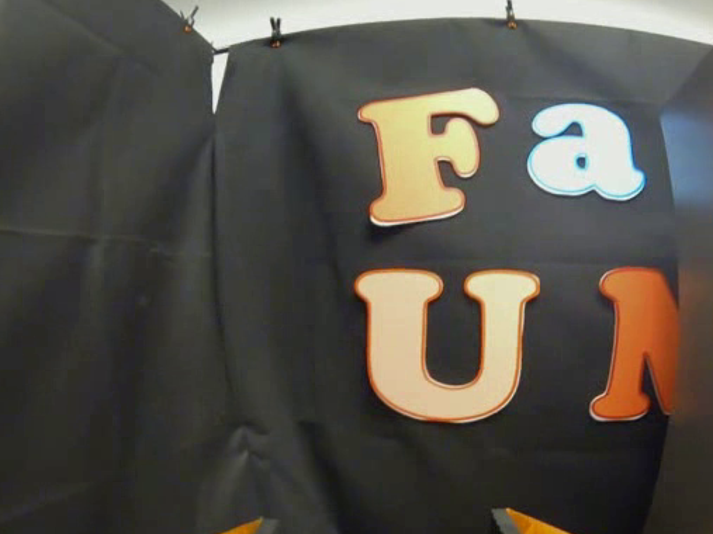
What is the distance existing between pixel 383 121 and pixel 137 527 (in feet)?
3.015

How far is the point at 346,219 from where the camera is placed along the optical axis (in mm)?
850

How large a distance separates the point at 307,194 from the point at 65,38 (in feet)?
1.888

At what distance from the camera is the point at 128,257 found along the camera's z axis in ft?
2.059

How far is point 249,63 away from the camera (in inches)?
36.28

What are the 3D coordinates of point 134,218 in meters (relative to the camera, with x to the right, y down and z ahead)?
(-0.351, -0.095, 0.650)

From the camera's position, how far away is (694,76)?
436 millimetres

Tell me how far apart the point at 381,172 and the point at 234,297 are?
387mm

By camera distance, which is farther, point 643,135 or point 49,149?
point 643,135

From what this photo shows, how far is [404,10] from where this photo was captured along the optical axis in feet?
3.036

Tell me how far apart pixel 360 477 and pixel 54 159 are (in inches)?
32.21

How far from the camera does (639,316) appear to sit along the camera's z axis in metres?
0.667

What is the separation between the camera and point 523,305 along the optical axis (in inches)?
28.96

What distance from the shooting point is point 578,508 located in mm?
645

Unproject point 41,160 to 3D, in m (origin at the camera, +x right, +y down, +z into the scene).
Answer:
(-0.419, -0.175, 0.481)

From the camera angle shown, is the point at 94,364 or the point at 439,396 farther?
the point at 439,396

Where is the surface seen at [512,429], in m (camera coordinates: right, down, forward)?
(0.276, 0.321, 0.710)

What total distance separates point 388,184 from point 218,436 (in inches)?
24.42

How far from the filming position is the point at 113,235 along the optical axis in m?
0.602

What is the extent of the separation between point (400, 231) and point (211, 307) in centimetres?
38.3
